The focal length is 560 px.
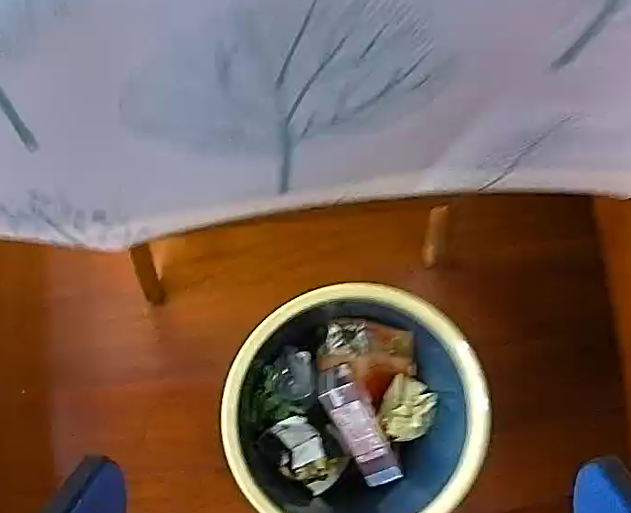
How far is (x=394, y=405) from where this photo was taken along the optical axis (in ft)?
1.95

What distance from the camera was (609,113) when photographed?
20.0cm

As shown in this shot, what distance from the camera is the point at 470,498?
0.70m

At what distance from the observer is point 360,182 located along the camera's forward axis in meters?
0.25

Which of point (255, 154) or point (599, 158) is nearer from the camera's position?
point (255, 154)

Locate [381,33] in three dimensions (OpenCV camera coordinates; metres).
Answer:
(0.017, -0.060, 0.142)

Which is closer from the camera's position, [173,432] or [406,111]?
[406,111]

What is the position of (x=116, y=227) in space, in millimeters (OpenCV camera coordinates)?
(-92, -15, 249)

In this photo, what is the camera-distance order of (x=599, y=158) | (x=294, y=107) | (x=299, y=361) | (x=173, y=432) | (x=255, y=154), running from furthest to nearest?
(x=173, y=432) > (x=299, y=361) > (x=599, y=158) > (x=255, y=154) > (x=294, y=107)

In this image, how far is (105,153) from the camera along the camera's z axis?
7.06 inches

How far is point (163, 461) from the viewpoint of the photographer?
0.68 m

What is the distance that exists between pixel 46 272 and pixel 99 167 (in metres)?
0.61

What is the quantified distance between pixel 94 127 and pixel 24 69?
0.122ft

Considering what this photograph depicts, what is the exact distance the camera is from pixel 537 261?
791mm

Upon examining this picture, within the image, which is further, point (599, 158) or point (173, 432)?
point (173, 432)

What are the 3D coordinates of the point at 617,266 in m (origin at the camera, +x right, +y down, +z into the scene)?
(0.373, 0.006, 0.625)

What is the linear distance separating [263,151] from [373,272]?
570mm

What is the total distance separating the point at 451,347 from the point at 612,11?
406 mm

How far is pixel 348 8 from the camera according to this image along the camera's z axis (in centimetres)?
13.1

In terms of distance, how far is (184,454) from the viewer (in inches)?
26.84

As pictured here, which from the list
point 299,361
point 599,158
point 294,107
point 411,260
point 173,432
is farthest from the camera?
point 411,260

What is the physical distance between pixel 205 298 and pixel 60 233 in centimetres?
49.5
